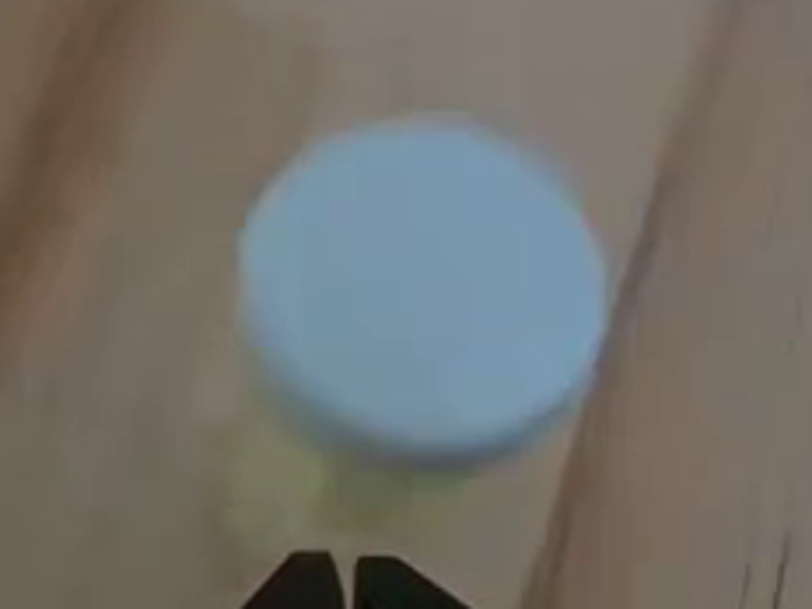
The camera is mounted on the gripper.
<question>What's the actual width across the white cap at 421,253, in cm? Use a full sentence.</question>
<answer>A grasp on the white cap at 421,253 requires a jaw opening of about 2.8 centimeters.</answer>
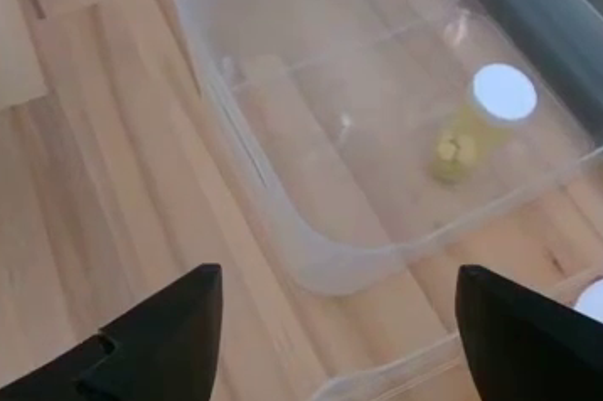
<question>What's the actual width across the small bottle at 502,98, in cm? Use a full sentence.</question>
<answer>A grasp on the small bottle at 502,98 requires a jaw opening of about 2.4 centimeters.</answer>
